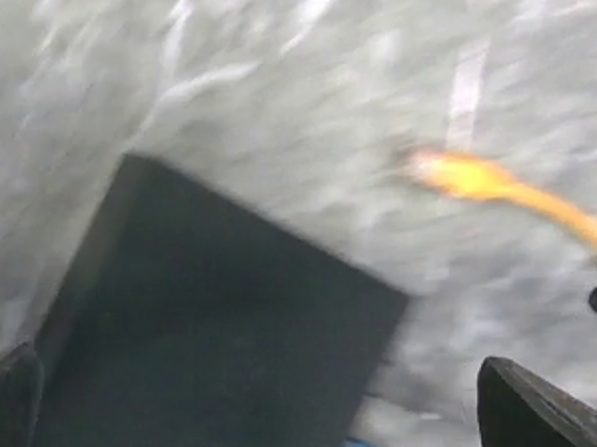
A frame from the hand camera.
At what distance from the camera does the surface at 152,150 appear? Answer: around 22.6 cm
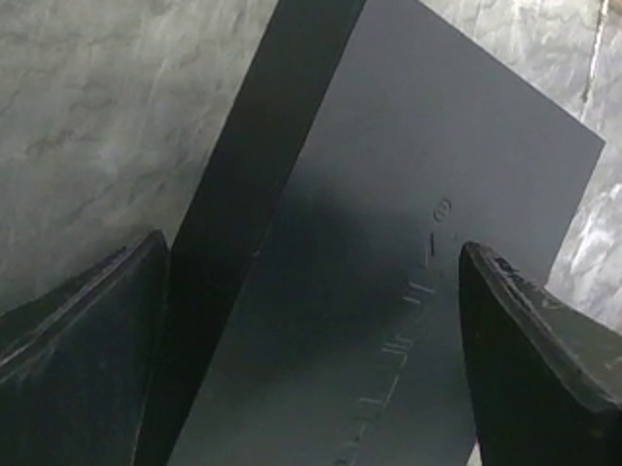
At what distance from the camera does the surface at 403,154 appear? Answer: around 15.5 cm
